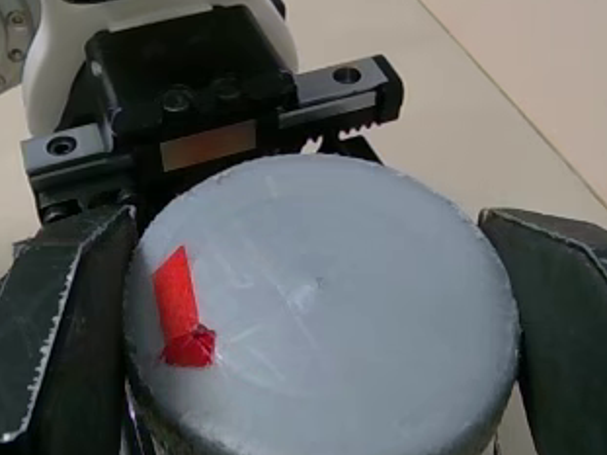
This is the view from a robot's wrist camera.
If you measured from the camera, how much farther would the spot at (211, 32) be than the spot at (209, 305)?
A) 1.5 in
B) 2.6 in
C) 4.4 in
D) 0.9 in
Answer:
B
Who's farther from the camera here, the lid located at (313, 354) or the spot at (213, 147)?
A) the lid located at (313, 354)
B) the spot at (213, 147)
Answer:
B
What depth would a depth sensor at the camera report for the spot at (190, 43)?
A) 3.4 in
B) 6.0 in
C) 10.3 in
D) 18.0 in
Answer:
B
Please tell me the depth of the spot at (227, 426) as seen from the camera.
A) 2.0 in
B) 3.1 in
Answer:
B
